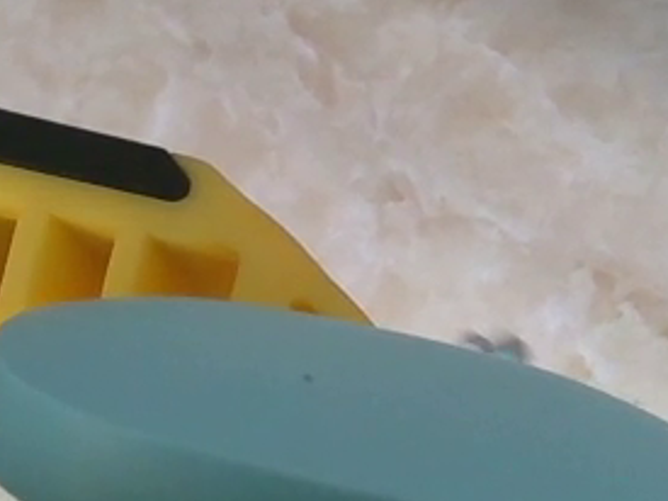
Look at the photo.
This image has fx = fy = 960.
Operator: Measure the straight-line distance from the surface at <453, 477> to the surface at <511, 66>.
Robot: 376mm.
Operator: What's the depth to the surface at <375, 30>?
Robot: 439mm.
Operator: Determine whether the surface at <453, 477> is positioned farther from the camera than the surface at <368, 268>. (Y/N)
Robot: N.
Operator: how far is the surface at <368, 268> from the surface at <572, 407> in real life
Robot: 345mm.
Operator: So how far away from us is the surface at <351, 117> in this picture?
Robot: 436mm.
